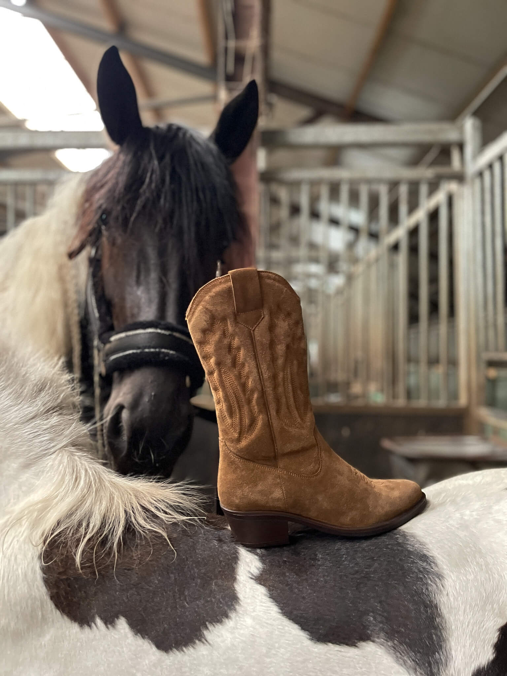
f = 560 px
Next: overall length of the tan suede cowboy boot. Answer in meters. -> About 0.374 m.
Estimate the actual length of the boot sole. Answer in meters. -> About 0.260 m.
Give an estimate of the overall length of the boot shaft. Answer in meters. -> About 0.272 m.
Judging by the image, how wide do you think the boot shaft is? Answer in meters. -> About 0.132 m.
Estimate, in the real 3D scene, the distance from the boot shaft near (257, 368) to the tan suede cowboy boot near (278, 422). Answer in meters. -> About 0.077 m.
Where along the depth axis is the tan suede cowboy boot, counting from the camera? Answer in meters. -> About 0.749 m.
